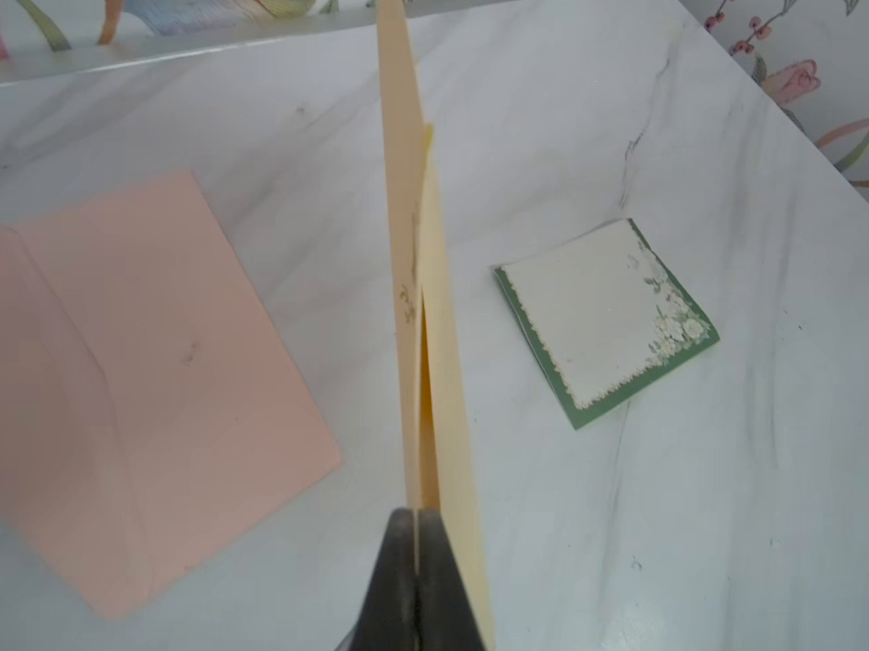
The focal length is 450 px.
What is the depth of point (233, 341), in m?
0.279
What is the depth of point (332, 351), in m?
0.294
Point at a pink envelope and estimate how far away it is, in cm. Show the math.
Location: (116, 378)
Edge pixels: (12, 224), (202, 562)
Size in the image = sqrt((202 - 12)**2 + (562 - 224)**2) = 388 px
Real size ~ 21.8 cm
Depth = focal length * real size / size in the image = 450 * 21.8 / 388 = 25.3 cm
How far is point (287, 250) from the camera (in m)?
0.315
